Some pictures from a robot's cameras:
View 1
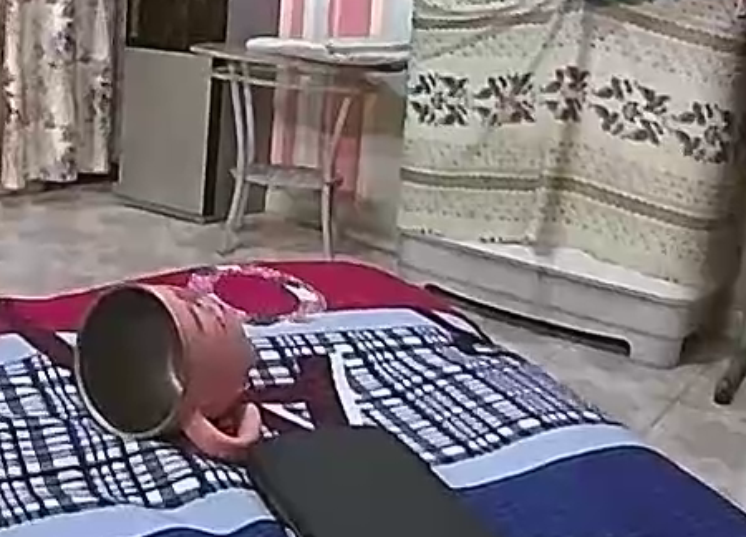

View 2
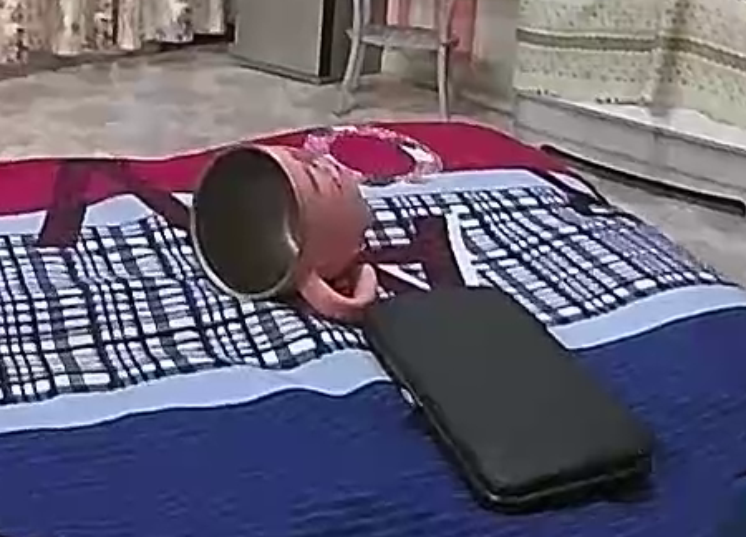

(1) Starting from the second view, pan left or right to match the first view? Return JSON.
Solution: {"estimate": "right"}
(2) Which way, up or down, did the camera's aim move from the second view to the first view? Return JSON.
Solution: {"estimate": "up"}
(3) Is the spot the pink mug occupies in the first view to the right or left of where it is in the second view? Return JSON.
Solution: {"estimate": "left"}
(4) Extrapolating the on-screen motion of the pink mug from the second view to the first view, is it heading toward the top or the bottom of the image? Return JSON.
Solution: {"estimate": "the bottom"}
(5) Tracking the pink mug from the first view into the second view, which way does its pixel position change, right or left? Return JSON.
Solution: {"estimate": "right"}
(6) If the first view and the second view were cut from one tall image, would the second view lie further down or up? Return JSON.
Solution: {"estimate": "down"}
